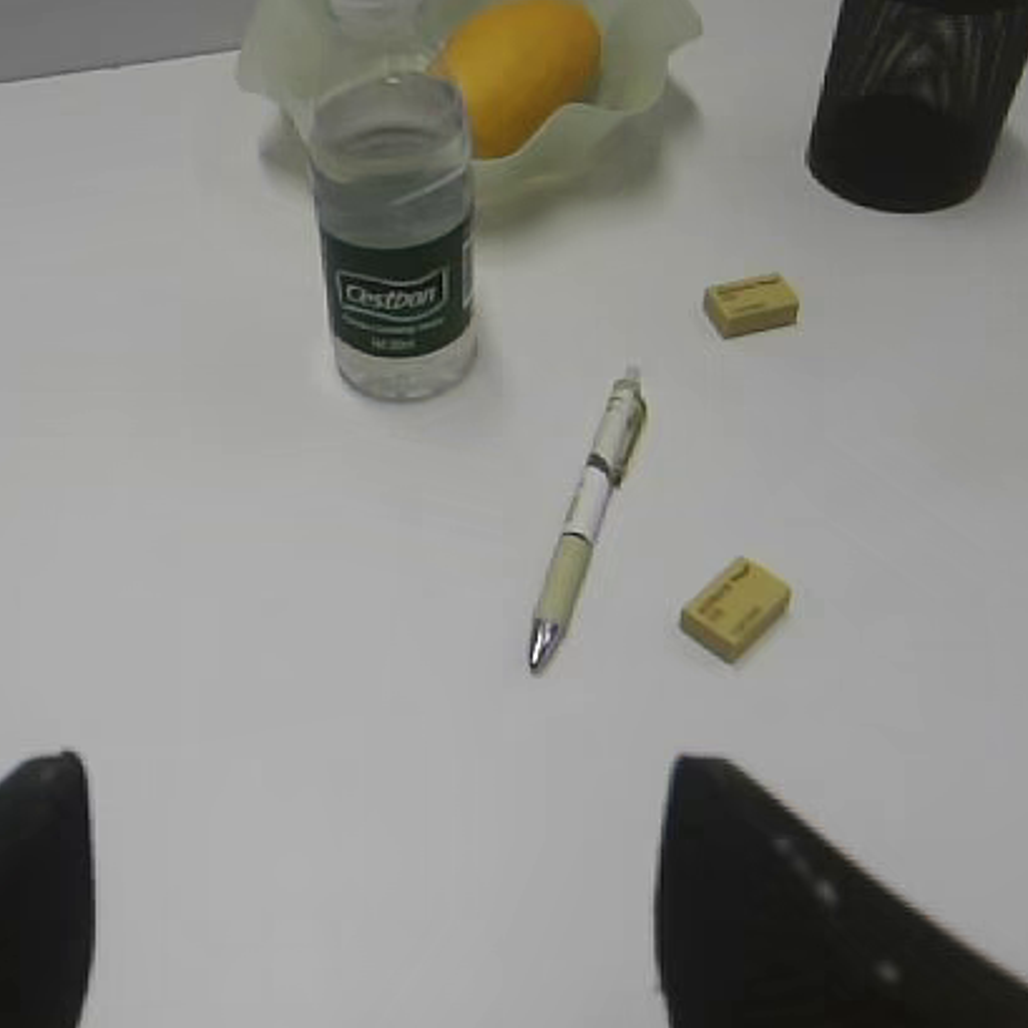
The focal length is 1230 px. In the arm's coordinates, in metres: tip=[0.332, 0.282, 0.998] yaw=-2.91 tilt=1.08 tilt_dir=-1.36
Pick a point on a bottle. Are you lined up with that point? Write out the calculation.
Bottle: pixel (388, 131)
Spot straight below the gripper: below the picture
Offset right in the picture ≈ 0.012 m
Offset up in the picture ≈ 0.309 m
Picture right, in the arm's axes = (cos(yaw), sin(yaw)) = (cos(-2.91), sin(-2.91)) = (-0.973, -0.230)
Picture up, in the arm's axes = (-sin(yaw), cos(yaw)) = (0.230, -0.973)
Move = offset right × picture right + offset up × picture up = 0.012 × (-0.973, -0.230) + 0.309 × (0.230, -0.973) = (0.059, -0.303) m
Goal = tip + move = (0.332, 0.282) + (0.059, -0.303) = (0.391, -0.021) m
Length of the move = √(0.059² + (-0.303)²) = 0.309 m
Lined up (within 0.02 m)? 0.309 ≥ 0.02, so no
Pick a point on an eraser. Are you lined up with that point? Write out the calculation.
Eraser: pixel (735, 609)
Spot straight below the gripper: below the picture
Offset right in the picture ≈ 0.125 m
Offset up in the picture ≈ 0.182 m
Picture right, in the arm's axes = (cos(yaw), sin(yaw)) = (cos(-2.91), sin(-2.91)) = (-0.973, -0.230)
Picture up, in the arm's axes = (-sin(yaw), cos(yaw)) = (0.230, -0.973)
Move = offset right × picture right + offset up × picture up = 0.125 × (-0.973, -0.230) + 0.182 × (0.230, -0.973) = (-0.080, -0.206) m
Goal = tip + move = (0.332, 0.282) + (-0.080, -0.206) = (0.252, 0.076) m
Length of the move = √((-0.080)² + (-0.206)²) = 0.221 m
Lined up (within 0.02 m)? 0.221 ≥ 0.02, so no
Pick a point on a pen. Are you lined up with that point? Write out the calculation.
Pen: pixel (624, 413)
Spot straight below the gripper: below the picture
Offset right in the picture ≈ 0.106 m
Offset up in the picture ≈ 0.281 m
Picture right, in the arm's axes = (cos(yaw), sin(yaw)) = (cos(-2.91), sin(-2.91)) = (-0.973, -0.230)
Picture up, in the arm's axes = (-sin(yaw), cos(yaw)) = (0.230, -0.973)
Move = offset right × picture right + offset up × picture up = 0.106 × (-0.973, -0.230) + 0.281 × (0.230, -0.973) = (-0.039, -0.298) m
Goal = tip + move = (0.332, 0.282) + (-0.039, -0.298) = (0.293, -0.016) m
Length of the move = √((-0.039)² + (-0.298)²) = 0.301 m
Lined up (within 0.02 m)? 0.301 ≥ 0.02, so no
